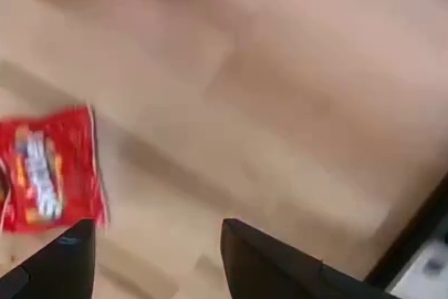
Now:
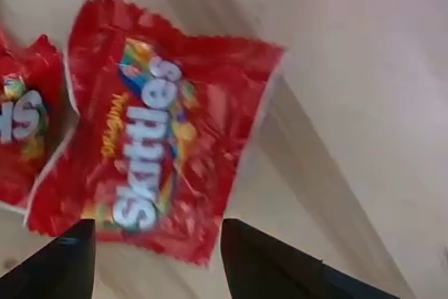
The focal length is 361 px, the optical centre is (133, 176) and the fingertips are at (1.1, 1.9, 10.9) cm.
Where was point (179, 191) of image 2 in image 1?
[66, 189]
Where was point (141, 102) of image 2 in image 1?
[29, 155]
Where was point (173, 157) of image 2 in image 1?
[55, 174]
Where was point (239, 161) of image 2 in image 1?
[90, 162]
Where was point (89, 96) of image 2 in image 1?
[8, 162]
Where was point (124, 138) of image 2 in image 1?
[29, 175]
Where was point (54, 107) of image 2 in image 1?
out of view
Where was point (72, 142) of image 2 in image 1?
[11, 185]
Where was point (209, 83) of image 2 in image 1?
[55, 131]
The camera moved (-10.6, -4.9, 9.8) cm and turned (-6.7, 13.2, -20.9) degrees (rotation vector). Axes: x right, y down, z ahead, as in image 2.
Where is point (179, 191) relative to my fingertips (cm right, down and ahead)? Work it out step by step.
Match in image 1: (66, 189)
Lens distortion: small
Without the rotation = (66, 189) rotated by (6.7, -13.2, 20.9) degrees = (-17, 104)
Parallax in x = -17 - 179 = -196 px
Pixels from centre = -17 - 133 = -150 px
Depth = (focal length * move right - pixels from centre * move ahead) / parallax = (361 * (-10.6) - (-150) * 9.8) / (-196) = (-3826.6 - (-1470)) / (-196) = -2356.6 / (-196) = 12.0 cm
Right of the camera = (x - centre x) * depth / focal length = (179 - 133) * 12.0 / 361 = 1.5 cm
Down from the camera = (y - centre y) * depth / focal length = (191 - 176) * 12.0 / 361 = 0.5 cm
Offset = (right, down, depth) - fingertips = (1.5, 0.5, 12.0) - (1.1, 1.9, 10.9) = (0.4, -1.4, 1.1) cm
If I closed now, would that point be between the fingertips? maybe
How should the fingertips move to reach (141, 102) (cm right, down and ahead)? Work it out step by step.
Match in image 1: (29, 155)
Lens distortion: small
Without the rotation = (29, 155) rotated by (6.7, -13.2, 20.9) degrees = (-46, 52)
Parallax in x = -46 - 141 = -187 px
Pixels from centre = -46 - 133 = -179 px
Depth = (focal length * move right - pixels from centre * move ahead) / parallax = (361 * (-10.6) - (-179) * 9.8) / (-187) = (-3826.6 - (-1754.2)) / (-187) = -2072.4 / (-187) = 11.1 cm
Right of the camera = (x - centre x) * depth / focal length = (141 - 133) * 11.1 / 361 = 0.2 cm
Down from the camera = (y - centre y) * depth / focal length = (102 - 176) * 11.1 / 361 = -2.3 cm
Offset = (right, down, depth) - fingertips = (0.2, -2.3, 11.1) - (1.1, 1.9, 10.9) = (-0.9, -4.2, 0.2) cm
If I closed now, would that point be between the fingertips? no
